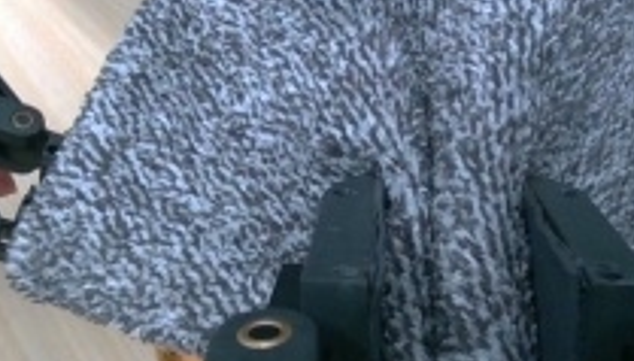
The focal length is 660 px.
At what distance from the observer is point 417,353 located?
8.3cm

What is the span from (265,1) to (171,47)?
0.020 m

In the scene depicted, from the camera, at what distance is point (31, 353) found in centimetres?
25.2

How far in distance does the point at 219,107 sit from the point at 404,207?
4.2 centimetres

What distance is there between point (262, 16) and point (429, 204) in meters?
0.052

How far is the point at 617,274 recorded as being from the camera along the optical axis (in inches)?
2.78

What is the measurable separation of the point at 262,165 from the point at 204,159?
0.037 feet

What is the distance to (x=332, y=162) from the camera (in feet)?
0.336

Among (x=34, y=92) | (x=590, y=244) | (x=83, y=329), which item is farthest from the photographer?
(x=34, y=92)

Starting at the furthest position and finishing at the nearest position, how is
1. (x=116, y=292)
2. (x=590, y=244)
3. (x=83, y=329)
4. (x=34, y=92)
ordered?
(x=34, y=92), (x=83, y=329), (x=116, y=292), (x=590, y=244)

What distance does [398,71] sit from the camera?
4.14 inches

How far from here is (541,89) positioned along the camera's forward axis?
0.103 metres

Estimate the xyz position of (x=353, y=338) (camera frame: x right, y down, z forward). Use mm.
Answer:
(4, 17, 72)

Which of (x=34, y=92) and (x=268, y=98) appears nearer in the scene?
(x=268, y=98)

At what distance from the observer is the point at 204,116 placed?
0.119m

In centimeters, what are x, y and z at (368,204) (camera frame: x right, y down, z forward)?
(0.7, 0.3, 8.9)

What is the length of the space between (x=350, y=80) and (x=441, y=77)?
1.6 cm

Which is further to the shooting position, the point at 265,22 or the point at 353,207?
the point at 265,22

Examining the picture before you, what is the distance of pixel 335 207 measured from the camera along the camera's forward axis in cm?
8.9

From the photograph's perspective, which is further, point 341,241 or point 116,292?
point 116,292

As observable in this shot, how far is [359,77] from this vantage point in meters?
0.107

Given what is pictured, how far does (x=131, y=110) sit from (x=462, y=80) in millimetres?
61

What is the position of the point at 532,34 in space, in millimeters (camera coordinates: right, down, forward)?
(34, -23, 101)
